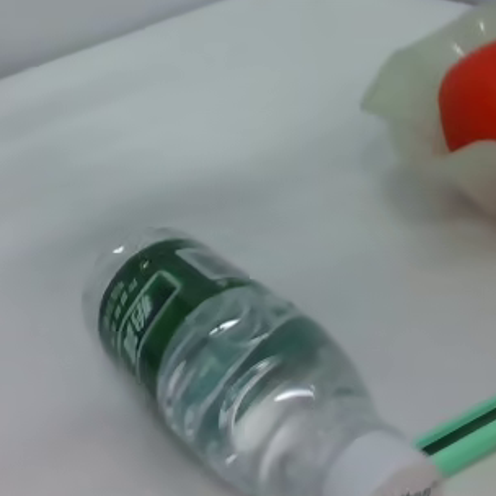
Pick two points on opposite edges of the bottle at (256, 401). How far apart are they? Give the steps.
True span ≈ 5.8 cm
Edge pixels: (199, 459), (325, 333)
Span in the image = √((325 - 199)² + (459 - 333)²) = 178 px
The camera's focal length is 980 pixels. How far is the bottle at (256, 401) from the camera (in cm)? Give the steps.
Depth = focal length · true span / span in the image = 980 · 5.8 / 178 = 31.9 cm
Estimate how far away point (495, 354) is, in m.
0.37
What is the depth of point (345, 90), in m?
0.65
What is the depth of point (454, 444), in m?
0.32
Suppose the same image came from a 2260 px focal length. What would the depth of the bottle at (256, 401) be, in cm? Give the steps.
Depth = focal length · true span / span in the image = 2260 · 5.8 / 178 = 73.6 cm
